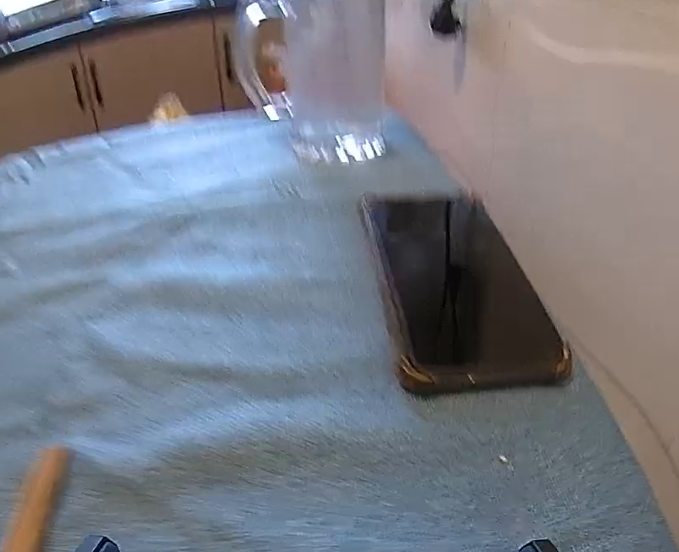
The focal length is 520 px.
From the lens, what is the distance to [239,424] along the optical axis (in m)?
0.192

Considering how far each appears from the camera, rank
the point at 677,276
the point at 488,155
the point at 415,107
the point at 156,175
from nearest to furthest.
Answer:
the point at 677,276 → the point at 156,175 → the point at 488,155 → the point at 415,107

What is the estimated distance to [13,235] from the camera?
33.4 cm

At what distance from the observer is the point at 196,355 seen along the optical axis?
22.3cm

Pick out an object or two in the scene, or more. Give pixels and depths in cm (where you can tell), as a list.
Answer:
- black phone (458, 294): 24.7 cm
- glass pitcher (326, 66)

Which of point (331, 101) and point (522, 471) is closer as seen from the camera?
point (522, 471)

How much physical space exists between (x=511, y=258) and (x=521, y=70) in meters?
0.292

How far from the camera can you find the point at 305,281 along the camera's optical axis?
27.0cm

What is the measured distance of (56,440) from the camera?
0.183 m

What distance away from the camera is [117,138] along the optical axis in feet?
1.603

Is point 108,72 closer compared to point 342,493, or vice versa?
point 342,493

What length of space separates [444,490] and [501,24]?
492 mm

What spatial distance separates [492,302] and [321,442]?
0.360 ft

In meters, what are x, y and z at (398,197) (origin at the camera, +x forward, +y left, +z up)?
(0.331, -0.038, 0.051)

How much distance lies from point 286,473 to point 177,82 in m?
1.374

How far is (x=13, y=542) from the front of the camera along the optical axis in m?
0.139

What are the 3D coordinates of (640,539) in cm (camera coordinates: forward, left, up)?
(14.5, -11.0, -8.7)

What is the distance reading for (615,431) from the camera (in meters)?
0.188
